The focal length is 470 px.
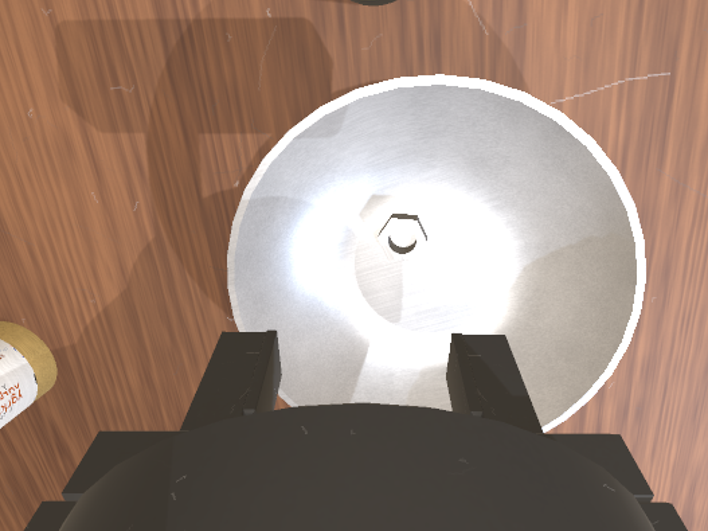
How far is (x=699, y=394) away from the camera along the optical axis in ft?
0.75

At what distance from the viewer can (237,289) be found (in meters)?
0.20

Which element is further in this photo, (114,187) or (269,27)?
(114,187)

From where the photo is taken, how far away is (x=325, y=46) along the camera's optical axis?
0.658 ft

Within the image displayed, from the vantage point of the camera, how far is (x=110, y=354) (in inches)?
10.73

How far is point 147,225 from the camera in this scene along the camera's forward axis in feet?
0.79

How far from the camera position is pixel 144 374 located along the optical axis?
27.4 centimetres

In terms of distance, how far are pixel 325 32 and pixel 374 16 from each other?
0.02 m

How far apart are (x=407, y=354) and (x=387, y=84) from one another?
13.1cm

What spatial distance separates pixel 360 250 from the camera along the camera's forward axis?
0.22 m

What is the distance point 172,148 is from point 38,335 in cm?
14.2

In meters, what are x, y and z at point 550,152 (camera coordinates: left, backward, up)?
(-0.073, -0.175, 0.042)

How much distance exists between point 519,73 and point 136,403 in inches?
10.56

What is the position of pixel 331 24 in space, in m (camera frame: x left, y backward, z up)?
(0.009, -0.198, 0.098)

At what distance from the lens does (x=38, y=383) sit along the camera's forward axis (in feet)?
0.88
